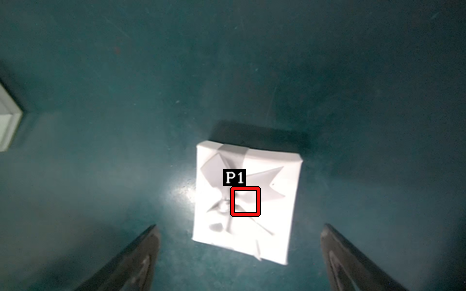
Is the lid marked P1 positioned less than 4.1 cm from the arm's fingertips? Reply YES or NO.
YES

